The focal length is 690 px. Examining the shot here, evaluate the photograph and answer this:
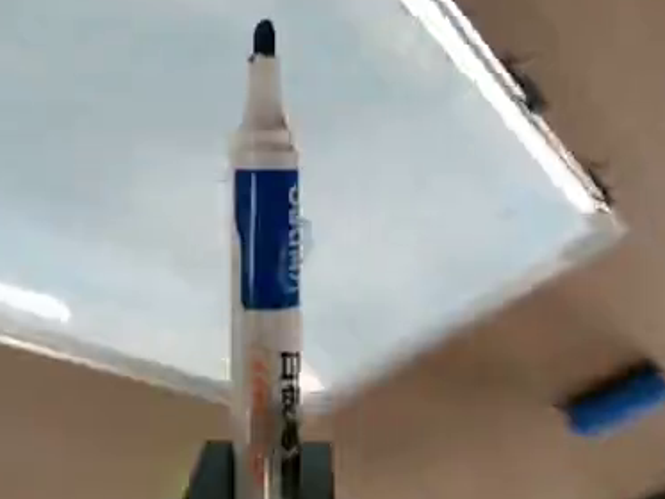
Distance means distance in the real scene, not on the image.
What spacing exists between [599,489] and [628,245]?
653 millimetres

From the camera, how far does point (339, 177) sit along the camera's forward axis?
1.180ft

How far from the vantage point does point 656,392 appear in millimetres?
716

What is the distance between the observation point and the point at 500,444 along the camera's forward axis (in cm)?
77.3

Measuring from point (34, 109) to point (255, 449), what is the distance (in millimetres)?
195

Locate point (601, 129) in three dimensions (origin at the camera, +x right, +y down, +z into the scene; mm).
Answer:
(153, -69, 400)

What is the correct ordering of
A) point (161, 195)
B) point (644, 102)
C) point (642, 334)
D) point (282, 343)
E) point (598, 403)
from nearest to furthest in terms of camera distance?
point (282, 343), point (161, 195), point (644, 102), point (642, 334), point (598, 403)

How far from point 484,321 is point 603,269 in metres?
0.097

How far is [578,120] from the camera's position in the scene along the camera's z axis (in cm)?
38.7

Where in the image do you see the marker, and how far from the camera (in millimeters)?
[264, 261], 131 millimeters

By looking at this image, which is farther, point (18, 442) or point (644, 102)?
point (18, 442)

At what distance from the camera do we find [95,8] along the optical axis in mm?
246

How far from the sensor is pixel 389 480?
0.765 metres

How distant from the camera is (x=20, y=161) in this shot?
0.287 meters

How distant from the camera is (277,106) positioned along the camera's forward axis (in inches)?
5.25

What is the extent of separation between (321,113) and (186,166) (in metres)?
0.067

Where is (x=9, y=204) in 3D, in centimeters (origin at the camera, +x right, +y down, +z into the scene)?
(-14.4, -2.0, 30.3)

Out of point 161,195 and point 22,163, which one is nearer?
point 22,163
